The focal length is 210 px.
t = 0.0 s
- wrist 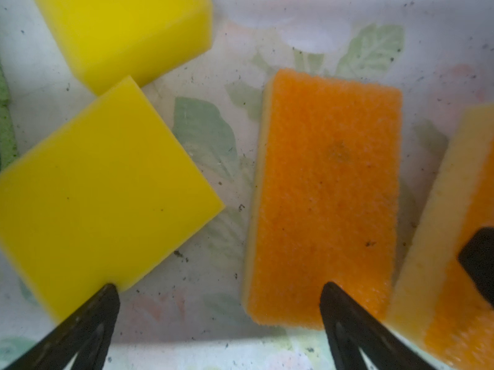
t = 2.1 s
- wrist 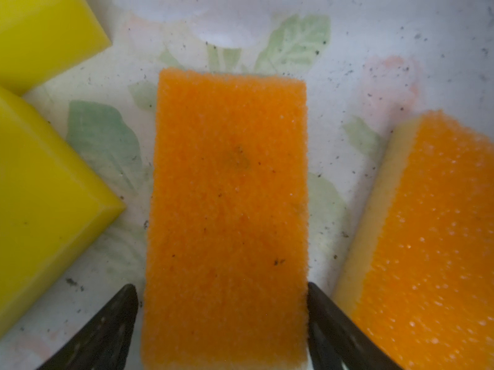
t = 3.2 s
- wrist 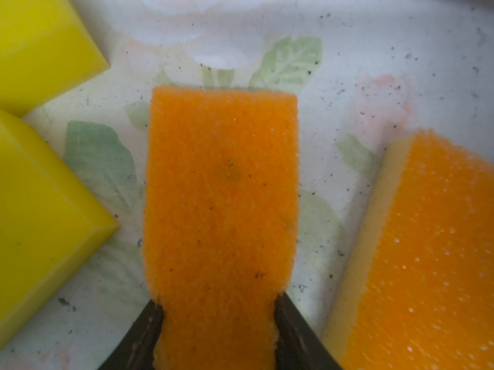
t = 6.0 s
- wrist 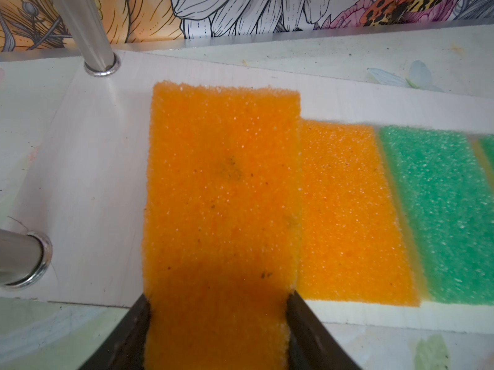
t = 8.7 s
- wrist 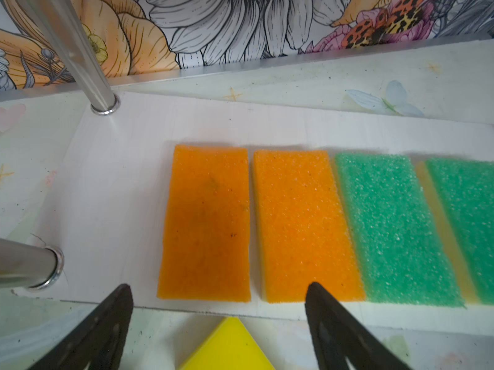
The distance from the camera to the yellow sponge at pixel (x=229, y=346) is 7.1 inches.
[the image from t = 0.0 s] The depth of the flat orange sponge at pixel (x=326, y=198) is 4.2 inches.
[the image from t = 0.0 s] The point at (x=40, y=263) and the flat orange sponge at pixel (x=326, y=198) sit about 5.1 inches from each other.
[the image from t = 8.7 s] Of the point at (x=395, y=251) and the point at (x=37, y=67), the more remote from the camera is the point at (x=37, y=67).
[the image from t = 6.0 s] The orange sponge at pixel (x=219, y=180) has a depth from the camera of 3.2 inches.
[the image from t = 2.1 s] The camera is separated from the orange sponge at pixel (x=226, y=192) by 3.4 inches.
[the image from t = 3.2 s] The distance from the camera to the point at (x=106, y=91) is 4.0 inches.
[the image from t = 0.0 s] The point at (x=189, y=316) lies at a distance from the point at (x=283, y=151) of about 3.8 inches.
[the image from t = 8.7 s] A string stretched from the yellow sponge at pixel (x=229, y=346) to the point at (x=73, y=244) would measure 6.0 inches.
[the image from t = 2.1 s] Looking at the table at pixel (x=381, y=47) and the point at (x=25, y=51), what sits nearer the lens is the point at (x=25, y=51).
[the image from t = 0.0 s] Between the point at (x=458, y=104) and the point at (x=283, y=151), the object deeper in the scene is the point at (x=458, y=104).
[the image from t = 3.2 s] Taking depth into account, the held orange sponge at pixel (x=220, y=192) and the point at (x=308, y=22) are 4.6 inches apart.
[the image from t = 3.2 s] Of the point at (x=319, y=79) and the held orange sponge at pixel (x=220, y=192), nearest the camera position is the held orange sponge at pixel (x=220, y=192).
